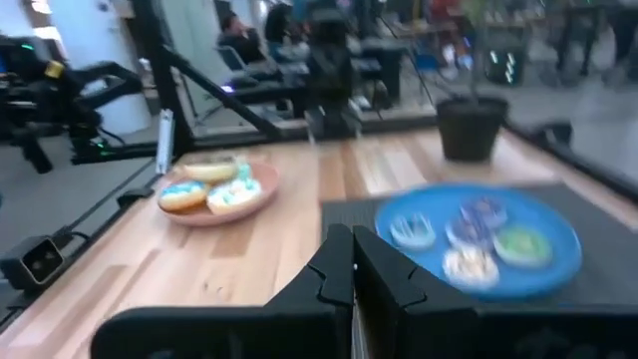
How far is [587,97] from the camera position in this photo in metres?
3.20

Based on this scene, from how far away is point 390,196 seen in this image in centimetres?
48.2

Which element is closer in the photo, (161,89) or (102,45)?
(161,89)

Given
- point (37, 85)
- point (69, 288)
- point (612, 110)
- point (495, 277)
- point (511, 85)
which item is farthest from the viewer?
point (511, 85)

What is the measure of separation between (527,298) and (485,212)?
12.4 centimetres

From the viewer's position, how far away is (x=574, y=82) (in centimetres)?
341.0

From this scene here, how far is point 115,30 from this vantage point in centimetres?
300.6

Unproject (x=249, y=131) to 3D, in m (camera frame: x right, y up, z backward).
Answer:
(-0.177, 0.131, -0.801)

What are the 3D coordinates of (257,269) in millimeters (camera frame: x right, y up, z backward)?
(-72, -96, -367)

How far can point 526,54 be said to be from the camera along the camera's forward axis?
3.38 meters

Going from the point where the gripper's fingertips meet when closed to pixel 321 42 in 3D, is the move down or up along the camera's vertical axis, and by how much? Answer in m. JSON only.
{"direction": "up", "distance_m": 0.256}

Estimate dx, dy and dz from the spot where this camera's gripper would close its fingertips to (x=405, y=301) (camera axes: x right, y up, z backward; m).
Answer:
(0.005, -0.003, 0.049)

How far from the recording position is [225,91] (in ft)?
2.44

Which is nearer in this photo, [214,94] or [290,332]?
[290,332]

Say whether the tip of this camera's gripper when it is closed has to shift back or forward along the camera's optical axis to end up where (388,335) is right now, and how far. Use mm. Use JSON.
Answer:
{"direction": "back", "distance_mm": 41}

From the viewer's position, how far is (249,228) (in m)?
0.44

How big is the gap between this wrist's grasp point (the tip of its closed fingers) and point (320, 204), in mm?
374

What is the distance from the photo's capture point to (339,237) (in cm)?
9.5

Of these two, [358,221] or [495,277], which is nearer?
[495,277]

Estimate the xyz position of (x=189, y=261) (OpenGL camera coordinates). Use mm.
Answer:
(-159, -93, -390)

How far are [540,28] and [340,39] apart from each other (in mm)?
3760

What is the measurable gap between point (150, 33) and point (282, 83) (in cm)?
52.5

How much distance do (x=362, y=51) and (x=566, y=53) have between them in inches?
152.28

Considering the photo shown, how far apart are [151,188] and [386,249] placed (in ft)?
1.94

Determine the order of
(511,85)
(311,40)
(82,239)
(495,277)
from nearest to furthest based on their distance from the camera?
(495,277) < (82,239) < (311,40) < (511,85)

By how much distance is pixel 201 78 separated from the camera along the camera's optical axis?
725 millimetres

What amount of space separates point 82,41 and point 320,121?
3.23m
